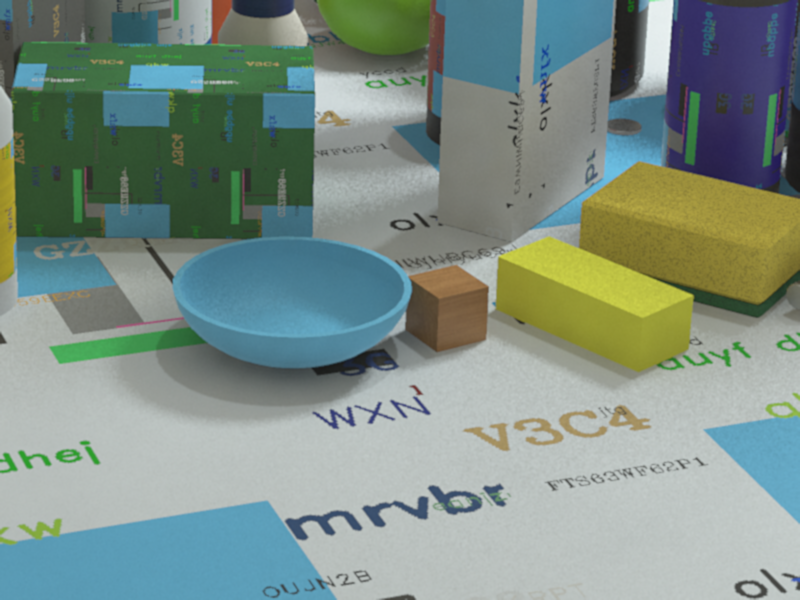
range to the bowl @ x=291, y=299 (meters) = 1.21
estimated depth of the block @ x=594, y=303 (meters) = 1.18
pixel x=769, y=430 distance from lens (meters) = 1.13
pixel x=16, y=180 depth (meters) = 1.26
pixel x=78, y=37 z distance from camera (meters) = 1.35
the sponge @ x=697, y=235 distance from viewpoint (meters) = 1.22
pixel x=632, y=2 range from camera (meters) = 1.44
